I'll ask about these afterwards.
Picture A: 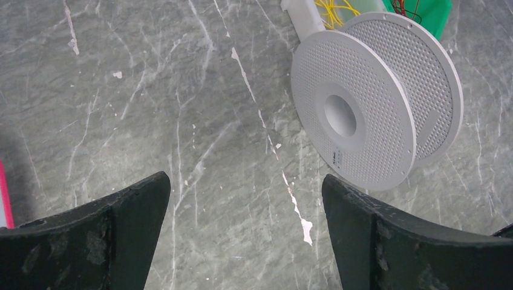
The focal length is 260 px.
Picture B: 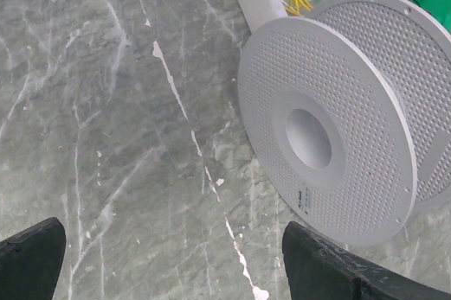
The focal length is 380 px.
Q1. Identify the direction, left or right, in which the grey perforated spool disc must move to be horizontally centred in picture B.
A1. left

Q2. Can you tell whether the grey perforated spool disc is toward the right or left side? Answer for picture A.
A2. right

